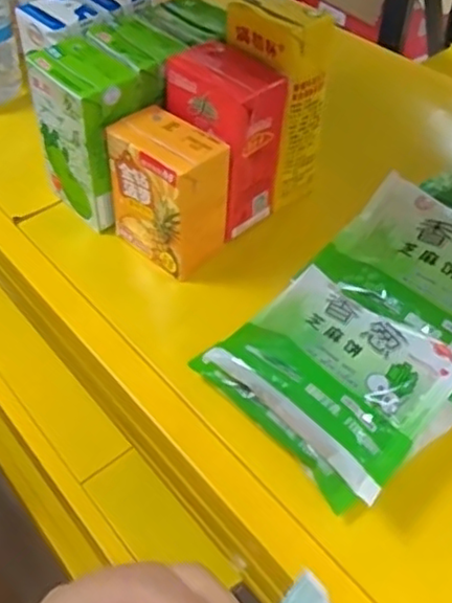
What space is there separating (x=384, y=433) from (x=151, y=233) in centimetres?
18.5

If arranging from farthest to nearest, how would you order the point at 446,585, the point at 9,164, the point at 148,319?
the point at 9,164 > the point at 148,319 > the point at 446,585

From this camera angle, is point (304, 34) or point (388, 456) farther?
point (304, 34)

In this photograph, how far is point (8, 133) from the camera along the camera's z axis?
1.820 feet

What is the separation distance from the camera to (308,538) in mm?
320

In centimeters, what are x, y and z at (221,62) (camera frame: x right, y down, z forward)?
(-0.3, -14.6, 40.5)

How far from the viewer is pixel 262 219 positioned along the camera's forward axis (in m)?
0.46

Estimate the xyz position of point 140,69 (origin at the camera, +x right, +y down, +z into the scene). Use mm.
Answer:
(-51, -140, 398)

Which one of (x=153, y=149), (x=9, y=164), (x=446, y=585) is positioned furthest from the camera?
(x=9, y=164)

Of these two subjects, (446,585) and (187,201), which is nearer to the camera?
(446,585)

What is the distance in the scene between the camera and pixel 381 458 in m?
0.32

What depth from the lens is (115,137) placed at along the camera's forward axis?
1.285 ft

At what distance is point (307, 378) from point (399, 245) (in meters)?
0.10

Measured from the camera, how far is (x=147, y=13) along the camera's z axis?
1.482 feet

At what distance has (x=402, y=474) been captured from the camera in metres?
0.34

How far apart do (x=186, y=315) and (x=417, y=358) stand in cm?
15.0

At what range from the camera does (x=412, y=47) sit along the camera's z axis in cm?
269.6

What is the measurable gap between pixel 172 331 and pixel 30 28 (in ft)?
0.73

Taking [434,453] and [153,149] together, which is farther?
[153,149]

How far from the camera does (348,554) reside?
31.5 cm

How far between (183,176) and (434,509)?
0.670 feet

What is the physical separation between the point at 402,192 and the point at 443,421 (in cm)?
13.1

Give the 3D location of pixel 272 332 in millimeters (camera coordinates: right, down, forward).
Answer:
(23, 14, 345)
